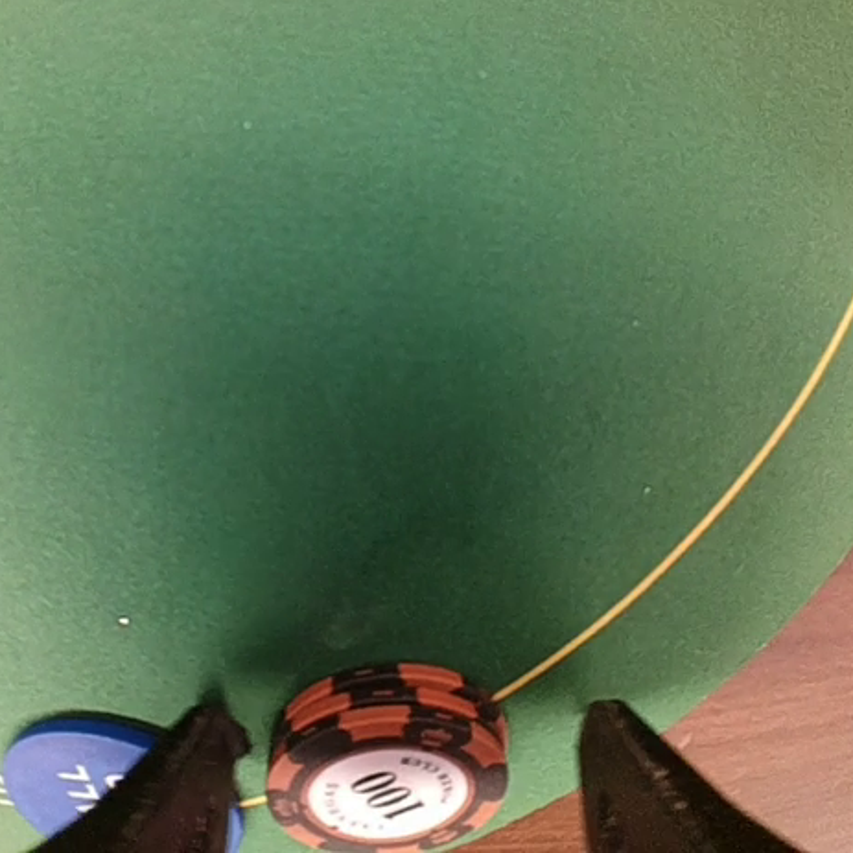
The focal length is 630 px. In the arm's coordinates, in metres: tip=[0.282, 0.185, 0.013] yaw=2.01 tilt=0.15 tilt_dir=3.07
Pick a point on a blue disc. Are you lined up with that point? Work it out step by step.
Blue disc: at (65, 761)
Going straight down, the gripper lands at: (406, 741)
Offset right in the image ≈ -0.062 m
Offset up in the image ≈ -0.007 m
Image right, in the arm's axes = (cos(yaw), sin(yaw)) = (cos(2.01), sin(2.01)) = (-0.425, 0.905)
Image up, in the arm's axes = (-sin(yaw), cos(yaw)) = (-0.905, -0.425)
Move = offset right · image right + offset up · image up = -0.062 · (-0.425, 0.905) + (-0.007) · (-0.905, -0.425) = (0.033, -0.053) m
Target = tip + move = (0.282, 0.185) + (0.033, -0.053) = (0.315, 0.132) m
Length of the move = √(0.033² + (-0.053)²) = 0.062 m
Lined up (within 0.02 m)? 0.062 ≥ 0.02, so no
